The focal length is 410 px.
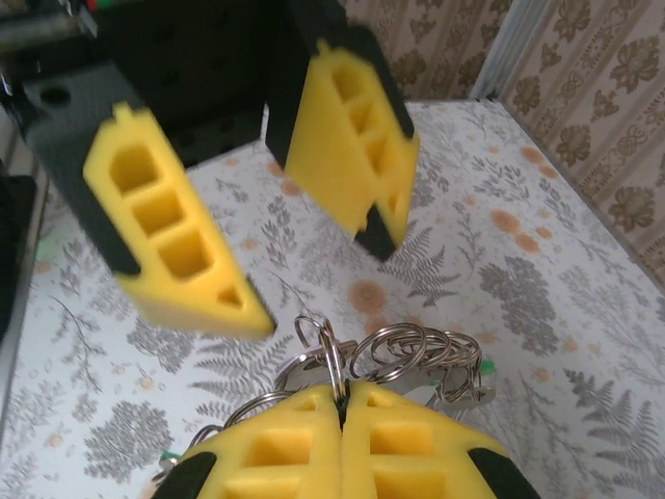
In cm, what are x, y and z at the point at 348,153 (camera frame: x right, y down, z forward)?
(0.4, -2.9, 12.5)

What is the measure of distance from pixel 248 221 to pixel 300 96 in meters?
0.350

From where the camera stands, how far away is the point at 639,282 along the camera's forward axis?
0.513 m

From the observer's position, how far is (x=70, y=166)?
88 millimetres

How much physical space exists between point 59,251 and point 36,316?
0.245ft

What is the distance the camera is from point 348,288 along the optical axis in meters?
0.436

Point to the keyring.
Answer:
(400, 351)

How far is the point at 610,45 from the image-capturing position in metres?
0.579

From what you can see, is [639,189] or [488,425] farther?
[639,189]

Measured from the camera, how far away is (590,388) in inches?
16.10

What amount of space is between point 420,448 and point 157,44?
0.384 ft

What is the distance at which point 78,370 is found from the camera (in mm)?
340

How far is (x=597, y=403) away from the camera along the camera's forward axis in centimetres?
39.9

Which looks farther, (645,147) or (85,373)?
(645,147)

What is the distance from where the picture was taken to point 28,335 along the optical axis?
0.352 meters

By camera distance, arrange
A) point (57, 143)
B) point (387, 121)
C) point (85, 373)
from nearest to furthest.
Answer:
point (57, 143) → point (387, 121) → point (85, 373)

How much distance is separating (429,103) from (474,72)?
160 millimetres

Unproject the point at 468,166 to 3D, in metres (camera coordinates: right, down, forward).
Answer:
(0.198, -0.123, 0.606)
